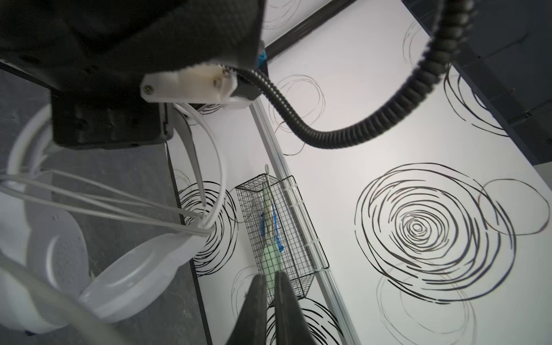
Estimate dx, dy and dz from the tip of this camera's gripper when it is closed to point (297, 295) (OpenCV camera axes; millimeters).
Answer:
(83, 289, 472)

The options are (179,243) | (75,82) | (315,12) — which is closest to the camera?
(75,82)

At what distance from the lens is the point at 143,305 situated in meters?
0.20

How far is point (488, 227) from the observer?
0.44 m

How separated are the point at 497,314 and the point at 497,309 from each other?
10 millimetres

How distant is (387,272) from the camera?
0.50 metres

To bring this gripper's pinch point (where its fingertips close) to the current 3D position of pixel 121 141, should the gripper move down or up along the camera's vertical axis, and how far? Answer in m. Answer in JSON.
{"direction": "up", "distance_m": 0.070}

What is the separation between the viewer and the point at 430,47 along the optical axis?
67 millimetres

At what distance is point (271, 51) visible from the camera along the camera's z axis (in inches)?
27.71

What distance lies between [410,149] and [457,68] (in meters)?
0.23

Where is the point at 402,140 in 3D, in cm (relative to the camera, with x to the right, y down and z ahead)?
(36.9, -8.0, 53.4)

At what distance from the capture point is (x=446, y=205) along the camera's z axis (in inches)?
18.81

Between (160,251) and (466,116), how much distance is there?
2.339 ft

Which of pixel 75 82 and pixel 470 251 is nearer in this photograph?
pixel 75 82

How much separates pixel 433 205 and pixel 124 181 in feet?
2.76

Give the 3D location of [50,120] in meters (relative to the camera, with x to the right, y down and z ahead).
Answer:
(-0.145, -0.032, 0.127)

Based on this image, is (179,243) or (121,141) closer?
(121,141)

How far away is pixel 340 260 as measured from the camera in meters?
0.54

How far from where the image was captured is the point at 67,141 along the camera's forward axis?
0.13 metres

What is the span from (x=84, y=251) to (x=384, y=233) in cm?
60.0

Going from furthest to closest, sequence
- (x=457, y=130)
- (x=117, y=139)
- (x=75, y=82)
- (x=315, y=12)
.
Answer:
(x=315, y=12) → (x=457, y=130) → (x=117, y=139) → (x=75, y=82)

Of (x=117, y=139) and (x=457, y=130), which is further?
(x=457, y=130)

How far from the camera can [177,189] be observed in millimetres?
772

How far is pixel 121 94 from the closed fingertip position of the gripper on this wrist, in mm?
144

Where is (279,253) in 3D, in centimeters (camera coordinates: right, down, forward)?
(2.2, 18.3, 46.0)

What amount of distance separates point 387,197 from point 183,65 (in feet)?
1.93

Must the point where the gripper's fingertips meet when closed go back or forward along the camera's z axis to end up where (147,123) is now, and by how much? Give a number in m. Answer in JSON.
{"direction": "forward", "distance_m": 0.039}
